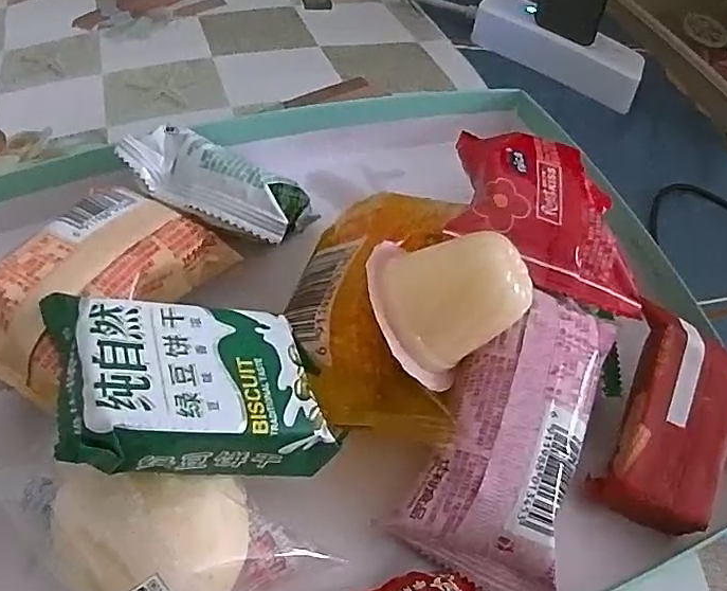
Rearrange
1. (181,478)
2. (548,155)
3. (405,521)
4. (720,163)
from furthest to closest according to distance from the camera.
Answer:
(720,163) → (548,155) → (405,521) → (181,478)

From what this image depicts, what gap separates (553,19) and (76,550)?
0.405 m

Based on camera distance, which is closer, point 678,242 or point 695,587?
point 695,587

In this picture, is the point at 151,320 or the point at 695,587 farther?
the point at 695,587

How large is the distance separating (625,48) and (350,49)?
0.196m

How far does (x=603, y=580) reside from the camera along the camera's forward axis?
204 millimetres

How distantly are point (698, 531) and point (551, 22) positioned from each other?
0.321 metres

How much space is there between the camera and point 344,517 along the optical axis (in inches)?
8.07

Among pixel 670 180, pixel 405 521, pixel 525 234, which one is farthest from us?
pixel 670 180

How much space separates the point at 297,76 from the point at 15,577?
30.2cm

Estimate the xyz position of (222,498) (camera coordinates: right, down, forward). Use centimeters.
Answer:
(-3.6, 5.3, 16.3)

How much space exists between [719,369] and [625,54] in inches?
10.87

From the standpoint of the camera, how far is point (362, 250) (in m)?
0.216

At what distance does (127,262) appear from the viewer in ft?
0.633

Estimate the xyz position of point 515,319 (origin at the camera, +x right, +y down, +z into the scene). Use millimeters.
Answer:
(44, 6, 185)

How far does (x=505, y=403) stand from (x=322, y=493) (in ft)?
0.225

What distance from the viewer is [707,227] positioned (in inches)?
13.57

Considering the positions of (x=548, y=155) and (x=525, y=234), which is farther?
(x=548, y=155)

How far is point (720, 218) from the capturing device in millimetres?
354

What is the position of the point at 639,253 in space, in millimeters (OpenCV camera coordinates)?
(129, -24, 285)

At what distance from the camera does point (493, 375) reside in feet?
0.630

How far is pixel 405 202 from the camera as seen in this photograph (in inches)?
9.42

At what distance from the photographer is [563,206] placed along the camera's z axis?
217 mm
